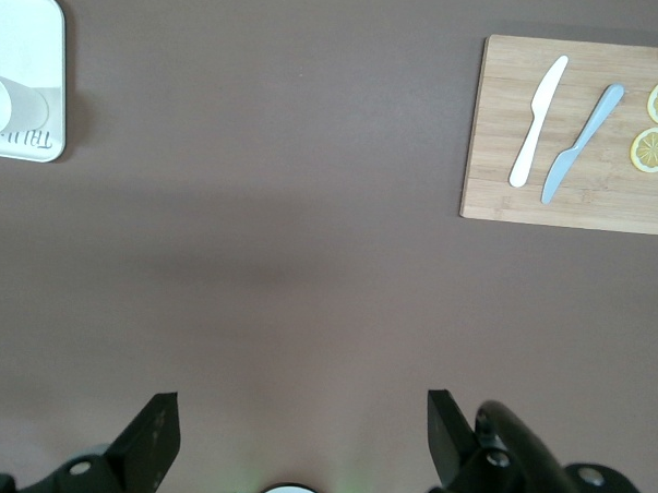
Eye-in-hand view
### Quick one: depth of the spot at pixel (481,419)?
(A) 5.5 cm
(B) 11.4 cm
B

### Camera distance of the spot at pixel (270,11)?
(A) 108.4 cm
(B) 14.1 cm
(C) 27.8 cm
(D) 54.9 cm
D

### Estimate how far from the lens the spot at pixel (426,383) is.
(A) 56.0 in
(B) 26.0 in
B

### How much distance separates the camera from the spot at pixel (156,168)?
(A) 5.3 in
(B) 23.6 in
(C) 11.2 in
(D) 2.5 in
B

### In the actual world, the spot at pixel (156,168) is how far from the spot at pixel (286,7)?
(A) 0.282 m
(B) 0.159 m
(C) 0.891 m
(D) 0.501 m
A

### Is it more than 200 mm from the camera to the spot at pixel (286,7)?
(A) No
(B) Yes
B

